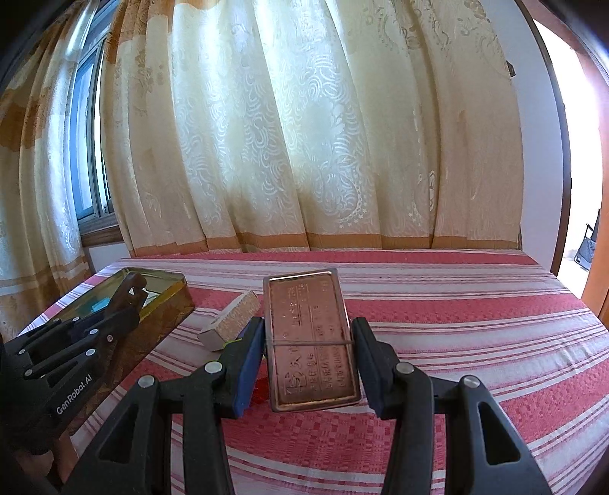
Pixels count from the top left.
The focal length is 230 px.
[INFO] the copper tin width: 4.0 centimetres.
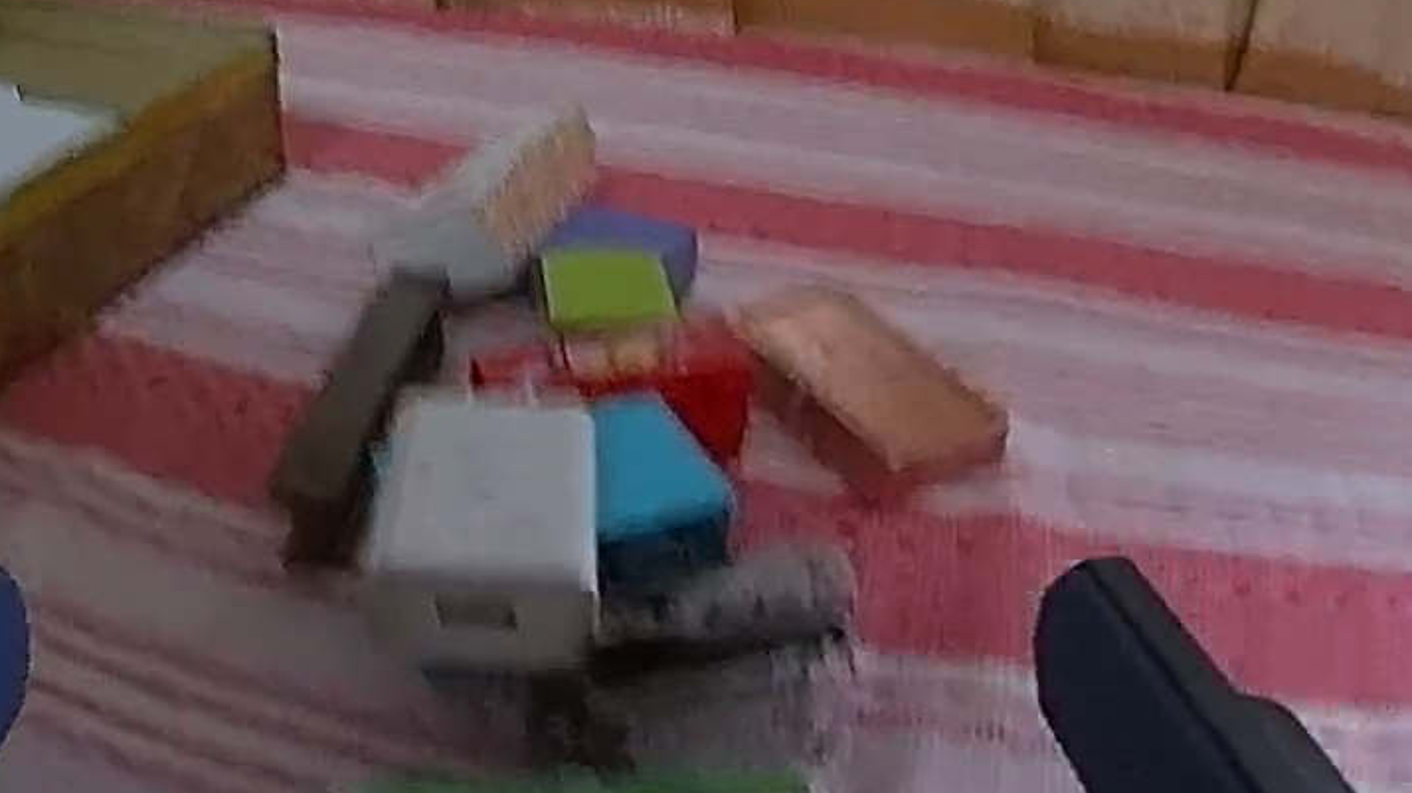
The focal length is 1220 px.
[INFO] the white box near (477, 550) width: 3.5 centimetres.
